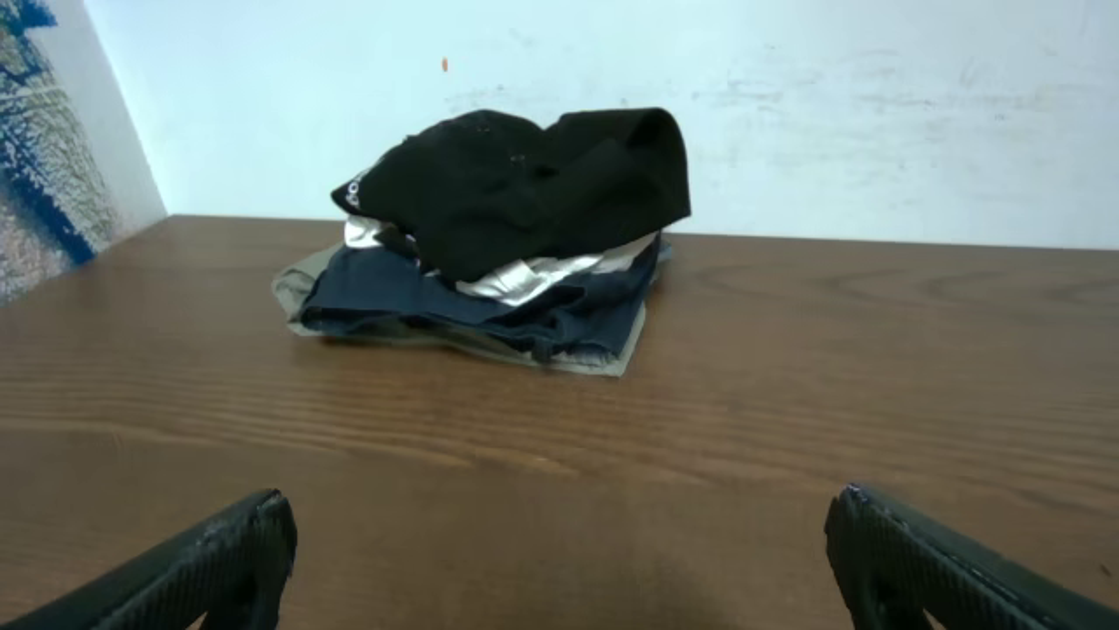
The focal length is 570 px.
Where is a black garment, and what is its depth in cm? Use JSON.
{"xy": [507, 191], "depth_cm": 37.9}
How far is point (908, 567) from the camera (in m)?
0.075
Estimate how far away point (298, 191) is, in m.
0.644
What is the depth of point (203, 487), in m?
0.317
